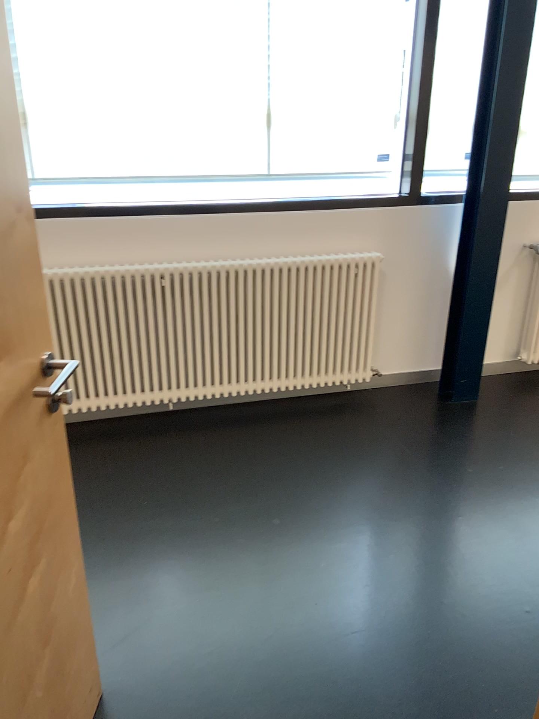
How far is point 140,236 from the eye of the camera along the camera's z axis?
9.57 feet

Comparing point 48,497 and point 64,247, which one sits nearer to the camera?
point 48,497

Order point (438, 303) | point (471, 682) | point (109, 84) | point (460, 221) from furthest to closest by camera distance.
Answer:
point (438, 303)
point (460, 221)
point (109, 84)
point (471, 682)

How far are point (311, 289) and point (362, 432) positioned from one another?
2.60 feet

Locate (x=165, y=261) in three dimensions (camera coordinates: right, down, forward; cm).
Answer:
(-51, -44, 295)

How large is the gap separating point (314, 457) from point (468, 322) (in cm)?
115

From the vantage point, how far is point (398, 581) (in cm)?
211

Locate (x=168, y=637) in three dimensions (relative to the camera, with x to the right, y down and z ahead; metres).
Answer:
(-0.31, 0.90, 1.88)

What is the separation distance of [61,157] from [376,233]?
1638mm

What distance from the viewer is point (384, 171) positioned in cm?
321

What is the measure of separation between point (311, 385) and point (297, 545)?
1228mm

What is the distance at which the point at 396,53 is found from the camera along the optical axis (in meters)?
3.04

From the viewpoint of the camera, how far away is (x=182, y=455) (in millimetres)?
2883

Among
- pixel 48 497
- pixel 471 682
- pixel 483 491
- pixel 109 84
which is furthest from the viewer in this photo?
pixel 109 84

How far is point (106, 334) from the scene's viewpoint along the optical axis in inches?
118

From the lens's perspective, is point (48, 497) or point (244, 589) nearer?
point (48, 497)

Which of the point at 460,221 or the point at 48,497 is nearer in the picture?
the point at 48,497

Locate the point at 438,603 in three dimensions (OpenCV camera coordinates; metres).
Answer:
(0.57, 0.85, 2.01)

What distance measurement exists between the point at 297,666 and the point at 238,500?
852mm

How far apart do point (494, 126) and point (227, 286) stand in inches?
59.0

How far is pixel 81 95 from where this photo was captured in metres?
2.79

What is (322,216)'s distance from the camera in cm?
311

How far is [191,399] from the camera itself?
3.23m
